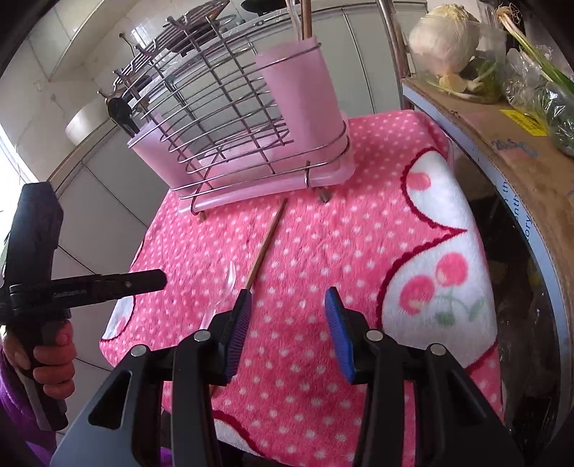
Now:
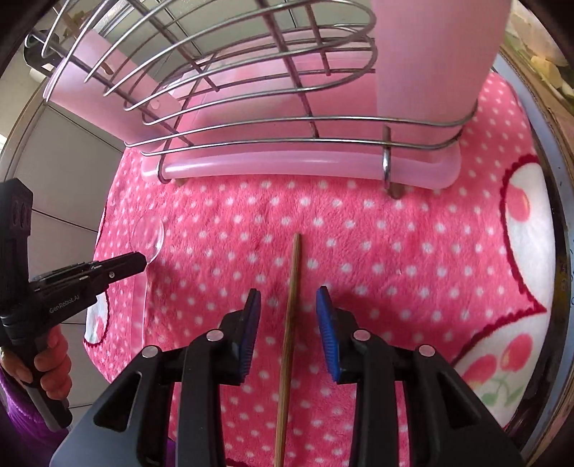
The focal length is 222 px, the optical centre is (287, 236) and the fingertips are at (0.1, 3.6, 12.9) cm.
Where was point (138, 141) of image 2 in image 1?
[180, 186]
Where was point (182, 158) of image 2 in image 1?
[205, 198]
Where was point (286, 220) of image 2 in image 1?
[264, 224]
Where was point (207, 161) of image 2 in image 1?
[221, 196]
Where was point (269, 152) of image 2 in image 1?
[253, 186]
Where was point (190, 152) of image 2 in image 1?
[210, 193]
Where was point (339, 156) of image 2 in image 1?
[285, 180]
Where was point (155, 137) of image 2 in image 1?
[191, 185]
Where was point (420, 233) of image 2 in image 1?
[340, 213]
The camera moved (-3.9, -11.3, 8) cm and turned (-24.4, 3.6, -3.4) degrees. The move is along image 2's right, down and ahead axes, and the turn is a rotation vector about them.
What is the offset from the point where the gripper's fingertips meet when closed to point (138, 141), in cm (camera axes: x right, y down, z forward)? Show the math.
In image 1: (180, 186)
Lens distortion: too large to triangulate
Depth by eye ~ 14.6 cm
Right of the camera ~ -12.9 cm
Down from the camera ~ -8.2 cm
Offset = (right, down, depth) - fingertips = (-12.9, -8.2, 14.6) - (0.1, 3.6, 12.9) = (-13.0, -11.8, 1.7) cm
Between the fingers? no
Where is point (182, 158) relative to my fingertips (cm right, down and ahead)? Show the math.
In image 1: (205, 198)
Lens distortion: large, but it has little effect on this depth
Without the rotation = (205, 198) rotated by (24.4, -3.6, 3.4) degrees = (176, 76)
Parallax in y = 76 - 158 = -82 px
Pixels from centre = 76 - 236 = -160 px
Depth = (focal length * move down - pixels from centre * move ahead) / parallax = (222 * (-11.3) - (-160) * 8) / (-82) = (-2508.6 - (-1280)) / (-82) = -1228.6 / (-82) = 15.0 cm
Right of the camera ~ -8.2 cm
Down from the camera ~ -6.0 cm
Offset = (right, down, depth) - fingertips = (-8.2, -6.0, 15.0) - (0.1, 3.6, 12.9) = (-8.3, -9.6, 2.1) cm
Between the fingers? no
